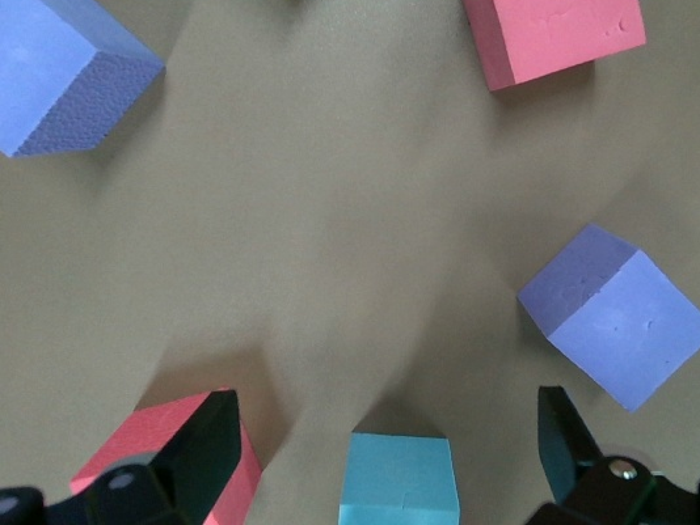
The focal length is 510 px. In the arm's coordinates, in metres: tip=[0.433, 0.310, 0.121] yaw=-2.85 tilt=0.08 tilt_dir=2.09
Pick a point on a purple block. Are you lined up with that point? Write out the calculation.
Purple block: pixel (54, 60)
Going straight down, the gripper lands at: (397, 276)
Gap right in the image ≈ -0.135 m
Gap up in the image ≈ 0.114 m
Image right, in the arm's axes = (cos(yaw), sin(yaw)) = (cos(-2.85), sin(-2.85)) = (-0.958, -0.287)
Image up, in the arm's axes = (-sin(yaw), cos(yaw)) = (0.287, -0.958)
Move = gap right × image right + gap up × image up = -0.135 × (-0.958, -0.287) + 0.114 × (0.287, -0.958) = (0.162, -0.070) m
Target = tip + move = (0.433, 0.310) + (0.162, -0.070) = (0.595, 0.240) m
Length of the move = √(0.162² + (-0.070)²) = 0.176 m
Lined up (within 0.02 m)? 0.176 ≥ 0.02, so no
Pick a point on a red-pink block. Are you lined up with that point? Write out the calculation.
Red-pink block: pixel (133, 435)
Going straight down, the gripper lands at: (397, 276)
Gap right in the image ≈ -0.141 m
Gap up in the image ≈ -0.074 m
Image right, in the arm's axes = (cos(yaw), sin(yaw)) = (cos(-2.85), sin(-2.85)) = (-0.958, -0.287)
Image up, in the arm's axes = (-sin(yaw), cos(yaw)) = (0.287, -0.958)
Move = gap right × image right + gap up × image up = -0.141 × (-0.958, -0.287) + (-0.074) × (0.287, -0.958) = (0.114, 0.111) m
Target = tip + move = (0.433, 0.310) + (0.114, 0.111) = (0.547, 0.421) m
Length of the move = √(0.114² + 0.111²) = 0.159 m
Lined up (within 0.02 m)? 0.159 ≥ 0.02, so no
